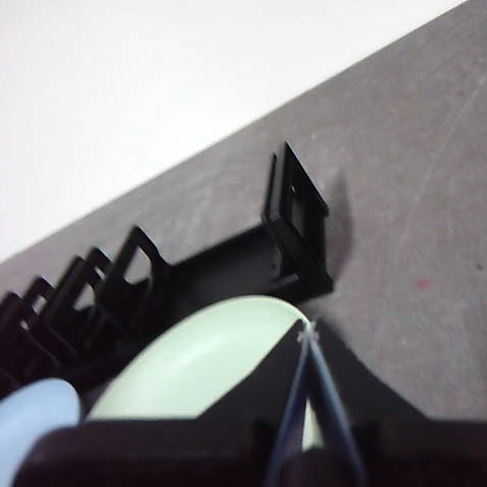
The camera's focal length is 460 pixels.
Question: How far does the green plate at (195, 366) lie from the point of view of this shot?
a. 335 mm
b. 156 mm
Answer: a. 335 mm

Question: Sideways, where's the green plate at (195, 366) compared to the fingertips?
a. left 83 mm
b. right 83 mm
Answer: a. left 83 mm

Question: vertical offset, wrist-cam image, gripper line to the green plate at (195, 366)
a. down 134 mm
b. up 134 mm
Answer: a. down 134 mm

